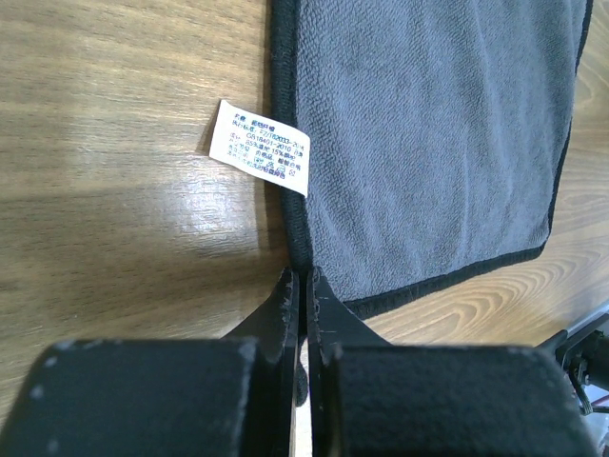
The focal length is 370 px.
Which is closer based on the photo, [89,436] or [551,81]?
[89,436]

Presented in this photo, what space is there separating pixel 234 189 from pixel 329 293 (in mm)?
52

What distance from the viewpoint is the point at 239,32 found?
12.3cm

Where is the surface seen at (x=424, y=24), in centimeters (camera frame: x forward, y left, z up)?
(17.0, -5.6, 9.4)

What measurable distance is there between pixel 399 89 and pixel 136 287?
0.14 meters

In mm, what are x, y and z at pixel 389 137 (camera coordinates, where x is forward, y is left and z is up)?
(171, -39, 41)

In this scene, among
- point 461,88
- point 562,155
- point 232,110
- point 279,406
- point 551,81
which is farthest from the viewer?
point 562,155

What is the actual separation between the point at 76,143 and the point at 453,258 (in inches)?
7.65

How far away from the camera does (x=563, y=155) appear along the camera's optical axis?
29.7 centimetres

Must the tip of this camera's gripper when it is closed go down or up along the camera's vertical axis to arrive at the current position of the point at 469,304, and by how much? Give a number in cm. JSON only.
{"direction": "down", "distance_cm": 3.7}

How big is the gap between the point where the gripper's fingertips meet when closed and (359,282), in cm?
3.6

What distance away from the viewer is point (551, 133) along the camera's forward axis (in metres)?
0.28

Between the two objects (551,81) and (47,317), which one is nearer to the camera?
(47,317)

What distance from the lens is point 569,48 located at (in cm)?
25.5

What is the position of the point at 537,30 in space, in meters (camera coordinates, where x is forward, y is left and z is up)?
(0.236, -0.151, 0.126)

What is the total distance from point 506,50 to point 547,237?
0.536 ft

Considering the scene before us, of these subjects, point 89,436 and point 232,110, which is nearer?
point 89,436

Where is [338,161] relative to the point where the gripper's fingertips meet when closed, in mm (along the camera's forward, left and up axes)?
(3, -16, 44)

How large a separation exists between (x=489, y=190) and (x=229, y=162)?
0.18m

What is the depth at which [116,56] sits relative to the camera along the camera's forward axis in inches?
4.05

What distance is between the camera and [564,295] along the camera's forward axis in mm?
391

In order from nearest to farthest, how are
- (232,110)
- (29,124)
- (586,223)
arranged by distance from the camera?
1. (29,124)
2. (232,110)
3. (586,223)

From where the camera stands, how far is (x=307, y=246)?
5.73 inches

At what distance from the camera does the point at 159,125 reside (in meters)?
0.11

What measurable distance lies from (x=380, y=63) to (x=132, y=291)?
0.436ft

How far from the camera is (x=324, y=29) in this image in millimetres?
138

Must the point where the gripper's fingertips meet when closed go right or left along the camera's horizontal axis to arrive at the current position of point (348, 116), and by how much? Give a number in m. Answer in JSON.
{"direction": "right", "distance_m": 0.020}
